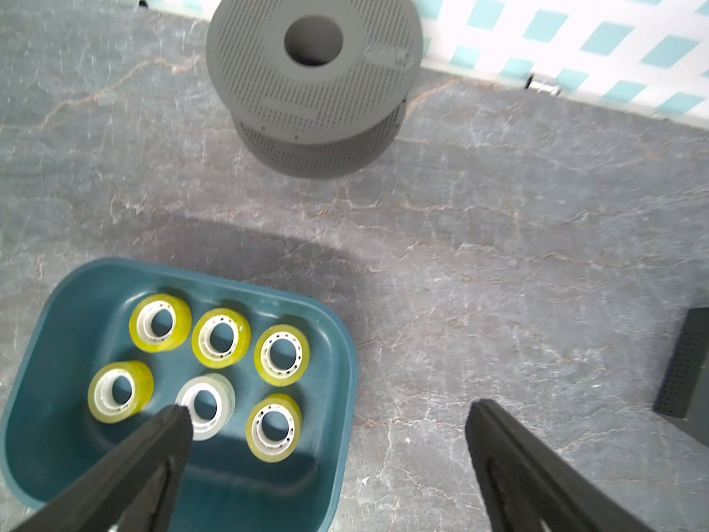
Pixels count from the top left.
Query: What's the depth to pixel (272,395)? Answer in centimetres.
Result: 26cm
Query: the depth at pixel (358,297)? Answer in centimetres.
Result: 29cm
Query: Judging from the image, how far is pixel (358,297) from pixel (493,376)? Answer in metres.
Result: 0.14m
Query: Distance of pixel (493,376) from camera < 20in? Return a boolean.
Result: true
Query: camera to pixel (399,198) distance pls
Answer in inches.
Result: 12in
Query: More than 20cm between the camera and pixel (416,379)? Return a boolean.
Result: true
